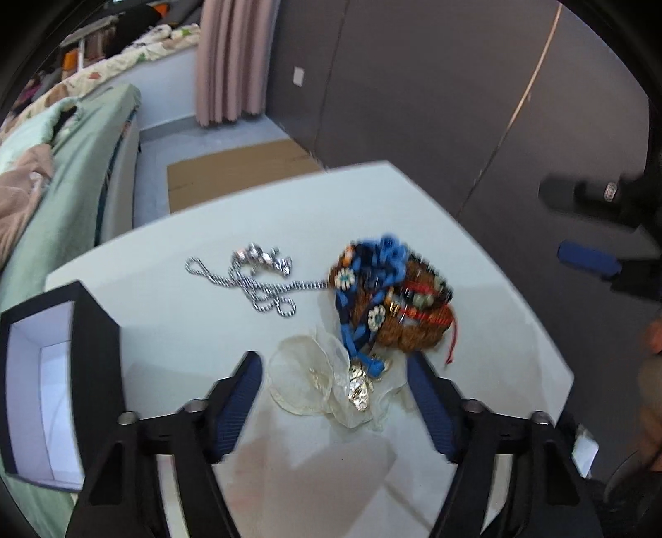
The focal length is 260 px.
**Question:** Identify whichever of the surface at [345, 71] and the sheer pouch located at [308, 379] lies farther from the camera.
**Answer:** surface at [345, 71]

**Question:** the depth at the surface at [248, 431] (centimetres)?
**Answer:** 12.5

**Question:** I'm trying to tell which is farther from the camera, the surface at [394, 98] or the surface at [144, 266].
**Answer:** surface at [394, 98]

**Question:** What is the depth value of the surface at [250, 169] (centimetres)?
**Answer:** 97.7

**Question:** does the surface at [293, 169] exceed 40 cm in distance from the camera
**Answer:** Yes.

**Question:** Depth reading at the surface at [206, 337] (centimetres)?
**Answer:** 15.1

